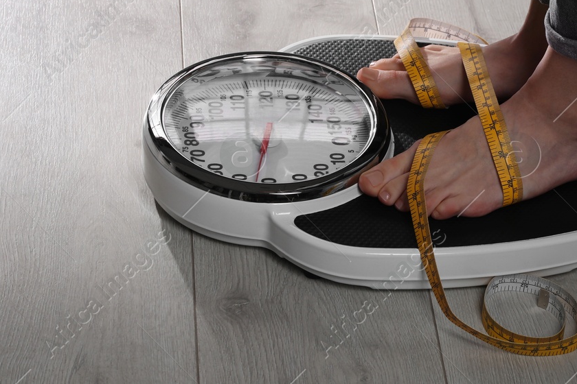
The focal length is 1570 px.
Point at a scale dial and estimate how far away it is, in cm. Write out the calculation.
Location: (266, 126)
Opposite edges: (148, 120), (389, 133)
Apparent size = √((389 − 148)² + (133 − 120)²) = 241 px
Real size ≈ 20.6 cm
Distance = focal length × real size ÷ apparent size = 1570 × 20.6 ÷ 241 = 134.2 cm
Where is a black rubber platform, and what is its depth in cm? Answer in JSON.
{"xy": [461, 230], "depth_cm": 128.5}
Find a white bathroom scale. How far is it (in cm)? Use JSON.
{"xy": [316, 158], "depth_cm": 131.7}
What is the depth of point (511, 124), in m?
1.324
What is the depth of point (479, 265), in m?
1.274
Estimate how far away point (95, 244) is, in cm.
129.9
